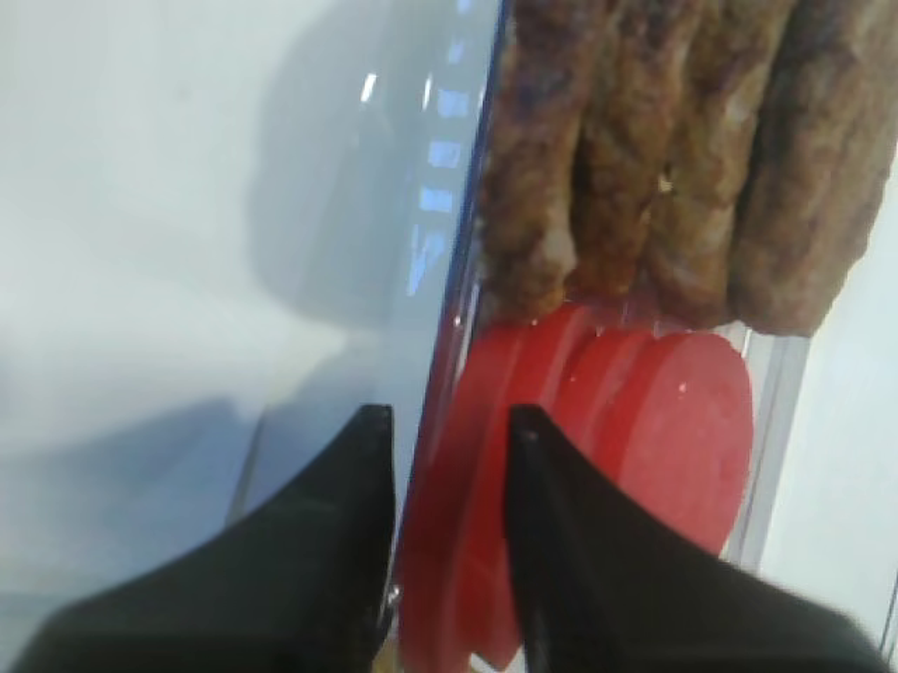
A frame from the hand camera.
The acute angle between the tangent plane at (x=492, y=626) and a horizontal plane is 9 deg.
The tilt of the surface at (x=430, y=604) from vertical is 51 deg.
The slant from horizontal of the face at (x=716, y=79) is 15 deg.
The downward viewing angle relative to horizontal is 72 deg.
